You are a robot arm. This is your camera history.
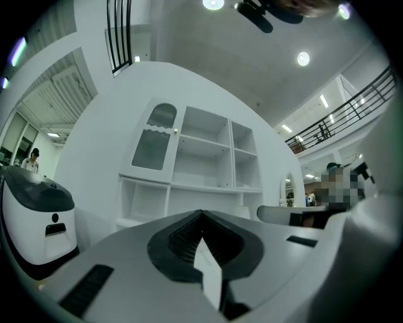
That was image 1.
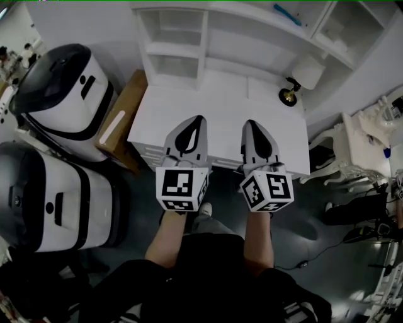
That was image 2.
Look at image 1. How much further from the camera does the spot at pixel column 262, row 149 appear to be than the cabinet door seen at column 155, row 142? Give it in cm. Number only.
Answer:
67
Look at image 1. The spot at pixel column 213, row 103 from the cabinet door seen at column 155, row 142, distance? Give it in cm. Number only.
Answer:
113
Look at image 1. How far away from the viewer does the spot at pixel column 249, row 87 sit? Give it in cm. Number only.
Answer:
362
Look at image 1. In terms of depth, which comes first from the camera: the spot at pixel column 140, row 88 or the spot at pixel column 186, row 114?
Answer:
spot at pixel column 186, row 114
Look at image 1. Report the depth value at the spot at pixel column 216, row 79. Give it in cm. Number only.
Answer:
358
